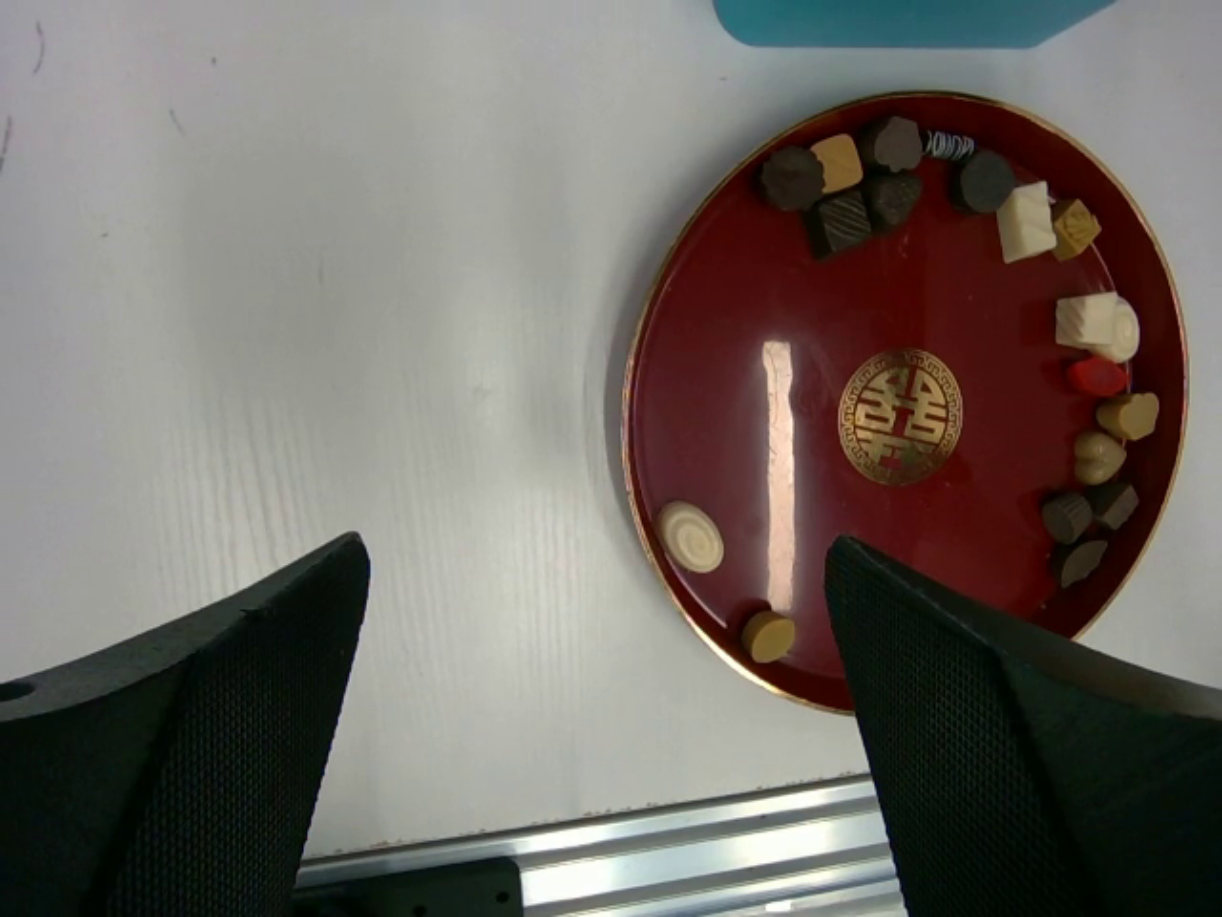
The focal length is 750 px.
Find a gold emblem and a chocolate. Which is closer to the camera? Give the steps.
Gold emblem: at (902, 402), depth ≈ 38.0 cm
Chocolate: at (791, 176), depth ≈ 33.5 cm
Compare the depths: 33.5 < 38.0
Closer: chocolate
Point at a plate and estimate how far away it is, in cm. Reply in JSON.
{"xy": [760, 342], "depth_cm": 36.1}
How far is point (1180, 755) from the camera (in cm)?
5.9
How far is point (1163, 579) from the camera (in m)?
0.430
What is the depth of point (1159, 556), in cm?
42.8
